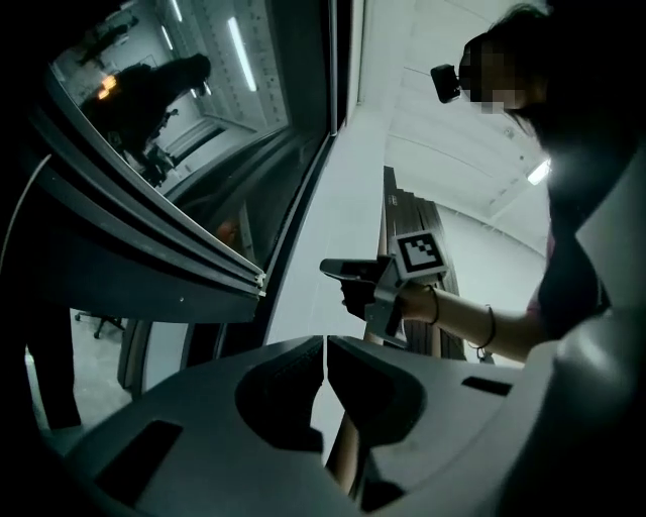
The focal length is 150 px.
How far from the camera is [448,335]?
1.636 feet

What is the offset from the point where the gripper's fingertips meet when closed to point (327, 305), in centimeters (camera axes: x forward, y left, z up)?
(29.5, 0.0, -7.3)

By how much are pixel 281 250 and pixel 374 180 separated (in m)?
0.472

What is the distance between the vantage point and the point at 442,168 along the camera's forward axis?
4.781 feet

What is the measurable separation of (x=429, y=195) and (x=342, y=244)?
2.258m

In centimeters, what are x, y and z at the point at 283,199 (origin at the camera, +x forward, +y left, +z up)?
(40.3, 11.6, 16.9)

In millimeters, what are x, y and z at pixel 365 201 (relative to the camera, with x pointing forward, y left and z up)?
(528, -152, 213)

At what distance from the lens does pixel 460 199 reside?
5.687 feet

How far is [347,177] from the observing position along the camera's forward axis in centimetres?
57.6

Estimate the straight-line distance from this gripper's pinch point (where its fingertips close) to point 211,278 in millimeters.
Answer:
195

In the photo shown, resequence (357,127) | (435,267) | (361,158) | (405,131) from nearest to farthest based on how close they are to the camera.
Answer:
(435,267) < (361,158) < (357,127) < (405,131)

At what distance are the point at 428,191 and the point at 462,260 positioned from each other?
1.072 m

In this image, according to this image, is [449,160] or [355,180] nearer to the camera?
[355,180]

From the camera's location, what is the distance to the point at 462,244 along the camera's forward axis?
168.7 centimetres

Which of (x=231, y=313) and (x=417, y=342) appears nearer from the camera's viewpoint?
(x=231, y=313)

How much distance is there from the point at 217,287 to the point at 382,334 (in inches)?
10.55

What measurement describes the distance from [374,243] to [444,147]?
188.2 centimetres

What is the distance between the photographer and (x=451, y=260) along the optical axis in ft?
2.043

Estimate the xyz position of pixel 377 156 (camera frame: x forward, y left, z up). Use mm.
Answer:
(635, -255, 503)

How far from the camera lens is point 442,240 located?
663 millimetres

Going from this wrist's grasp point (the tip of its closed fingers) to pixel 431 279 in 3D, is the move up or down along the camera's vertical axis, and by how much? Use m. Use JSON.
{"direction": "up", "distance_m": 0.026}

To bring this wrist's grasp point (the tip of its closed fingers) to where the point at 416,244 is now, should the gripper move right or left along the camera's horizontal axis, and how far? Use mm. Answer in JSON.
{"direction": "right", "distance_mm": 116}

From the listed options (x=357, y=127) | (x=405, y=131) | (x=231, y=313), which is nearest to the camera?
(x=231, y=313)

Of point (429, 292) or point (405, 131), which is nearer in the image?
point (429, 292)

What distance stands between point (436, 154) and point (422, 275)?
210.2 centimetres

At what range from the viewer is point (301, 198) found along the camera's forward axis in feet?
1.611

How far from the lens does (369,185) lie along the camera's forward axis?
55.9 centimetres
